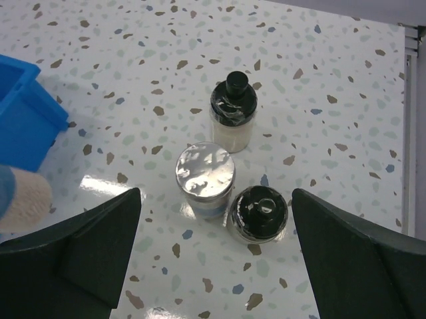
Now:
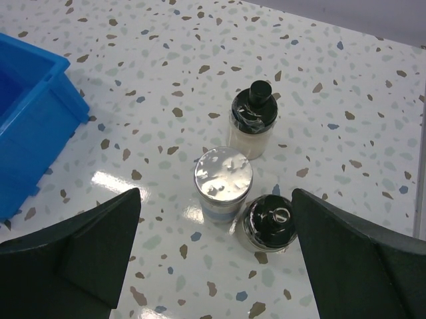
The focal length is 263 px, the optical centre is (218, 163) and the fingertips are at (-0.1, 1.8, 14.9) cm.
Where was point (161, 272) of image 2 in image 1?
[155, 274]
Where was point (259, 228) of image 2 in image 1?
[247, 220]
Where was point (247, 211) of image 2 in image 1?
[234, 204]
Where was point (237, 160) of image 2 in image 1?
[218, 154]
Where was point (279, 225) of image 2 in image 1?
[265, 216]
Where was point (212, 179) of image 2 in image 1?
[194, 176]
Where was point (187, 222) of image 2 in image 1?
[177, 221]
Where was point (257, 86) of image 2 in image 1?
[232, 77]
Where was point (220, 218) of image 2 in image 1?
[209, 214]
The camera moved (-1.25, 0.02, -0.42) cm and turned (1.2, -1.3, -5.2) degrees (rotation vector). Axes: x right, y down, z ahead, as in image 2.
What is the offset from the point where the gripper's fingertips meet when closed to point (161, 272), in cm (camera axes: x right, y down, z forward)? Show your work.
Match in image 1: (155, 274)
Lens distortion: small
Corrected for the turn = (155, 274) rotated by (-1.2, 1.3, 5.2) degrees = (151, 274)
Disparity in x = 151 - 161 = -10 px
Pixels from centre = 151 - 218 = -67 px
Depth = (focal length · move right - pixels from centre · move ahead) / disparity = (263 · (-1.25) - (-67) · (-0.42)) / (-10) = (-328.75 - 28.14) / (-10) = -356.89 / (-10) = 35.7 cm
Right of the camera ≈ -7.8 cm
Down from the camera ≈ 15.0 cm
Offset = (right, down, depth) - fingertips = (-7.8, 15.0, 35.7) - (-0.1, 1.8, 14.9) = (-7.7, 13.2, 20.8) cm
Would closing now pinch that exact spot? no
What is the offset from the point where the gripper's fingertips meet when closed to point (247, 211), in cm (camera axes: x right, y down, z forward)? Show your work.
Match in image 1: (234, 204)
Lens distortion: small
Corrected for the turn = (234, 204) rotated by (-1.2, 1.3, 5.2) degrees = (236, 211)
Disparity in x = 236 - 247 = -11 px
Pixels from centre = 236 - 218 = 18 px
Depth = (focal length · move right - pixels from centre · move ahead) / disparity = (263 · (-1.25) - 18 · (-0.42)) / (-11) = (-328.75 - (-7.56)) / (-11) = -321.19 / (-11) = 29.2 cm
Right of the camera = (x - centre x) · depth / focal length = (247 - 218) · 29.2 / 263 = 3.2 cm
Down from the camera = (y - centre y) · depth / focal length = (211 - 163) · 29.2 / 263 = 5.3 cm
Offset = (right, down, depth) - fingertips = (3.2, 5.3, 29.2) - (-0.1, 1.8, 14.9) = (3.3, 3.5, 14.3) cm
Would closing now pinch that exact spot? no
